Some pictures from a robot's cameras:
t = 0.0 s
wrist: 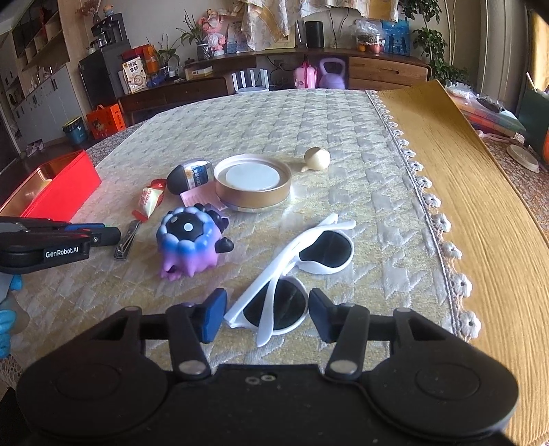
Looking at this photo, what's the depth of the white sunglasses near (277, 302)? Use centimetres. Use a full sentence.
The white sunglasses near (277, 302) has a depth from the camera of 15.2 cm.
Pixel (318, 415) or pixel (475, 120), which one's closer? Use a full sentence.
Looking at pixel (475, 120) and pixel (318, 415), what sits nearer the lens is pixel (318, 415).
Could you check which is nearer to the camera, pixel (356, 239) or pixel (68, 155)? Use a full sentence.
When pixel (356, 239) and pixel (68, 155) are compared by distance to the camera, the closer is pixel (356, 239).
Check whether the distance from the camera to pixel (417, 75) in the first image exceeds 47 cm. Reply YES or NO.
YES
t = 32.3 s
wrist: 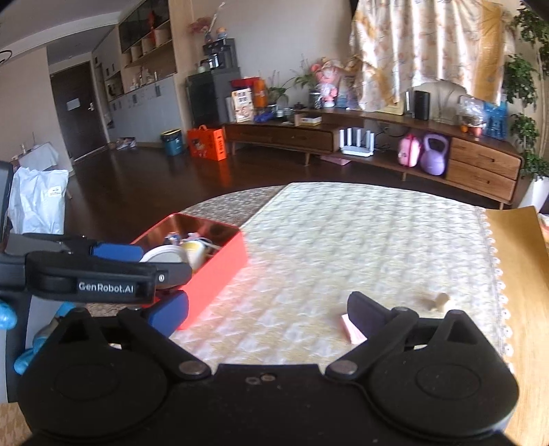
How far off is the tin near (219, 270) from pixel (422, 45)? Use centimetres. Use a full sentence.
The estimated distance from the tin near (219, 270) to pixel (422, 45) is 184.0 cm.
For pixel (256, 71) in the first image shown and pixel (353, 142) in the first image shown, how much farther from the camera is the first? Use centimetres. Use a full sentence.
Pixel (256, 71) in the first image shown sits deeper in the scene than pixel (353, 142) in the first image shown, by 131.4 cm.
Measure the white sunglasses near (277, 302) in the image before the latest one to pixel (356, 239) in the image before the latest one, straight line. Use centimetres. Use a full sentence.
The direct distance between the white sunglasses near (277, 302) in the image before the latest one and pixel (356, 239) in the image before the latest one works out to 9.2 cm.
